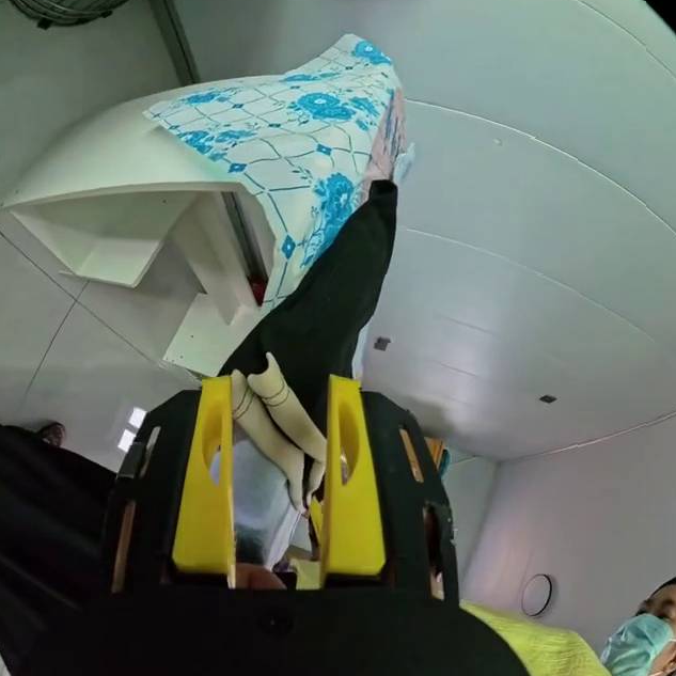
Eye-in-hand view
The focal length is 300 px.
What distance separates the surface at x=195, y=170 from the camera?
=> 16.7in
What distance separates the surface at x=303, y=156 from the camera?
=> 14.5in
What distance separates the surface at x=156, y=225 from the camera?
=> 34.1in
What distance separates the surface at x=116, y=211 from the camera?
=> 33.5in
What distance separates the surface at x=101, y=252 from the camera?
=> 31.8in
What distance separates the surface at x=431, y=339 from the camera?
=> 84.7in
